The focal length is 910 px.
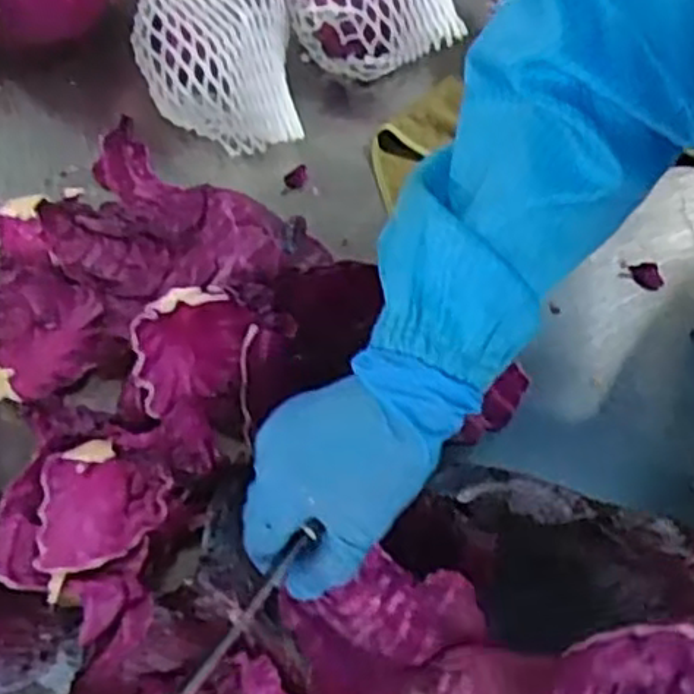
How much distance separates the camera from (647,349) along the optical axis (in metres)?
0.524

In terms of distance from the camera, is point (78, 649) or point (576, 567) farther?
point (576, 567)

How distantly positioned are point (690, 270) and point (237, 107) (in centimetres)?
29.3

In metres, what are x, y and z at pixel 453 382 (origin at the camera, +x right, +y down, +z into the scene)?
(0.047, 0.015, 0.400)

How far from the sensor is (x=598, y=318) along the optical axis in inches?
20.94

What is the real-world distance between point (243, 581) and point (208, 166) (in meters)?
0.275

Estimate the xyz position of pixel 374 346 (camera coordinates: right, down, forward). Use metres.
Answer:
(0.013, -0.001, 0.425)

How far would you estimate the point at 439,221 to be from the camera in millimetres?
401

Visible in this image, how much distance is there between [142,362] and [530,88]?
232 mm

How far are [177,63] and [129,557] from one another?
0.931ft

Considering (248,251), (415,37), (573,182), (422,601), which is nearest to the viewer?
(573,182)

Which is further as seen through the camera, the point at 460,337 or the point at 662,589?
the point at 662,589

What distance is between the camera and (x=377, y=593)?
441mm

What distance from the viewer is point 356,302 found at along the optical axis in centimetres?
49.6

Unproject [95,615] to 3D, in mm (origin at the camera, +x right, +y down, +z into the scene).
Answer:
(-111, 119, 424)

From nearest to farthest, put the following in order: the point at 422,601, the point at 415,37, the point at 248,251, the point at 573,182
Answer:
the point at 573,182, the point at 422,601, the point at 248,251, the point at 415,37

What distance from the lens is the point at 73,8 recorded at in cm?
56.7

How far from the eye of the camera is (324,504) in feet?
1.341

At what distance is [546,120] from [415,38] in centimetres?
19.1

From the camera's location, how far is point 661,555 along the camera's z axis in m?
0.449

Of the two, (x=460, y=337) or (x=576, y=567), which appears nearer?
(x=460, y=337)

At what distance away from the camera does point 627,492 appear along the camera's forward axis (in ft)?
1.631

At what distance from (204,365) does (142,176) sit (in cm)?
15.2
